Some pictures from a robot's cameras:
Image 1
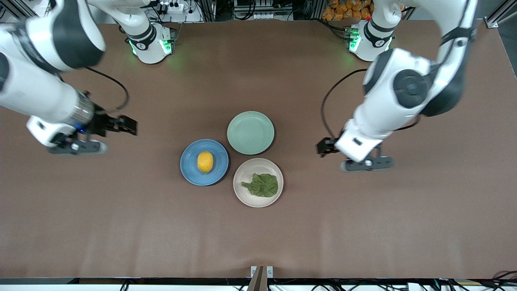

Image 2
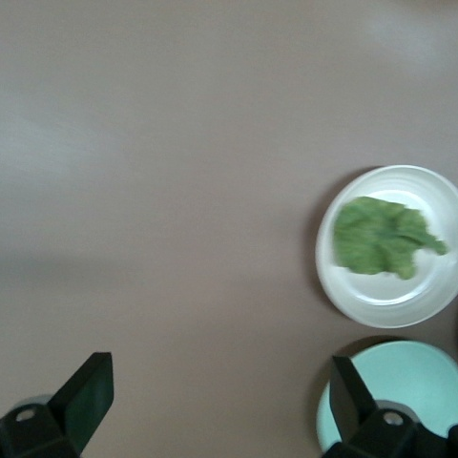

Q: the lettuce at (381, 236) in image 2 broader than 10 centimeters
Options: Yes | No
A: No
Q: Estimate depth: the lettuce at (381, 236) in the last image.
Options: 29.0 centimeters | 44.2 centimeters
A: 44.2 centimeters
